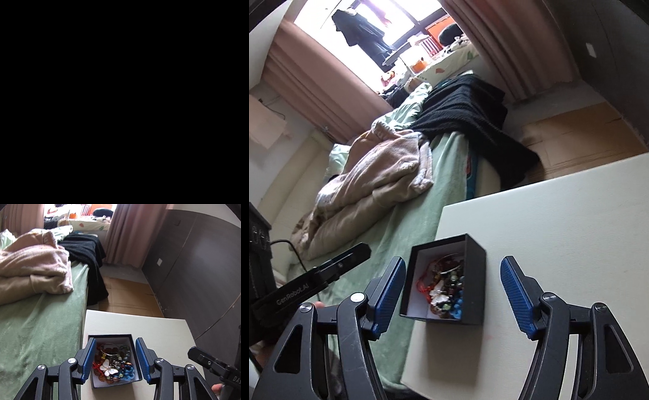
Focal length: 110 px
What's the z-distance of the dark wardrobe seen at (201, 270) from the camera in centimeters?
64.9 centimetres.
If you measured straight from the dark wardrobe seen at (201, 270) to the green sheet seen at (27, 339) with a ruler, what would you get in centimeters?
107.5 centimetres.
I want to know how far the green sheet seen at (27, 339) is from the camera. Answer in centimeters.
19.5 centimetres.
